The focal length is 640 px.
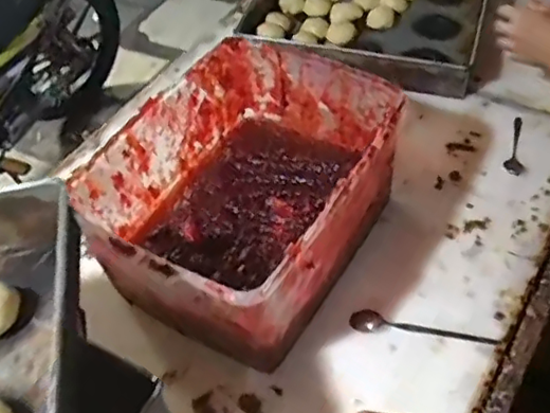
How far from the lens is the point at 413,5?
1250 mm

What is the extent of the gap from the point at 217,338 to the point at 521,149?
0.546 meters

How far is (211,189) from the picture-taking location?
89.8 cm

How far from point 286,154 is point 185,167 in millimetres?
146

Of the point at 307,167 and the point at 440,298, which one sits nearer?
the point at 440,298

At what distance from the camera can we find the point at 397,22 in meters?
1.262

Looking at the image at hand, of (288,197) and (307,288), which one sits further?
(288,197)

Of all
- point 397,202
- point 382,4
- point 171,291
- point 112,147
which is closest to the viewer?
point 171,291

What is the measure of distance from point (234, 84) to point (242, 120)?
61 millimetres

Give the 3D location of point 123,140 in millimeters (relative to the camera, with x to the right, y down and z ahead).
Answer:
(-190, -83, 810)

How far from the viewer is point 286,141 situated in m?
0.954

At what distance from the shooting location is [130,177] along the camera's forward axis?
0.835 metres

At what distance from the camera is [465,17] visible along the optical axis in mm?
1200

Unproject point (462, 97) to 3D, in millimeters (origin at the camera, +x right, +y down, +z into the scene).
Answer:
(313, -181, 1048)

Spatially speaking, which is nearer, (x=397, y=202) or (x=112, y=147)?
(x=112, y=147)

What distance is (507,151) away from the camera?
37.84 inches

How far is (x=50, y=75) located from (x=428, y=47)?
5.995ft

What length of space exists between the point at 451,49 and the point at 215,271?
2.179 ft

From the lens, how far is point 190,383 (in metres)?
0.790

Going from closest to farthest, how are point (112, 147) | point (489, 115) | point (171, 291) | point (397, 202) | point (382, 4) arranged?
point (171, 291) → point (112, 147) → point (397, 202) → point (489, 115) → point (382, 4)

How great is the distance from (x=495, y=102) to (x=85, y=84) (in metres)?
2.109

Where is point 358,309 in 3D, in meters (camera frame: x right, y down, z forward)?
(0.105, 0.130, 0.798)

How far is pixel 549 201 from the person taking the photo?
0.884 metres
